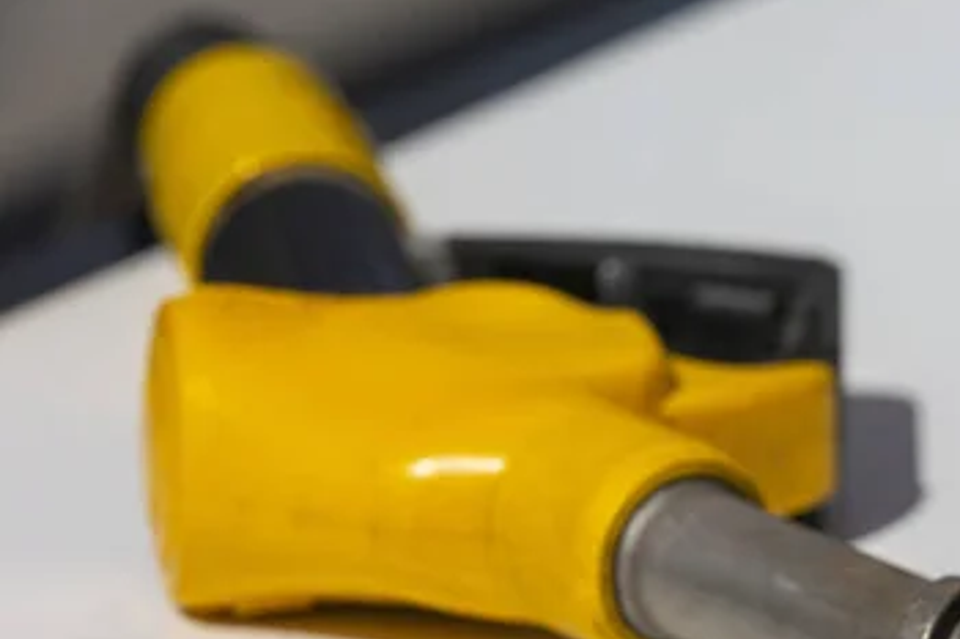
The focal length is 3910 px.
**I'm curious how wide the yellow plastic nozzle body is. [cm]**
7.5 centimeters.

**Estimate how far from the lens the yellow fuel nozzle seen at (618, 486) is. [cm]**
89.0 centimeters.

**Compute the depth of the nozzle handle in camera coordinates. [cm]**
106.1 centimeters.

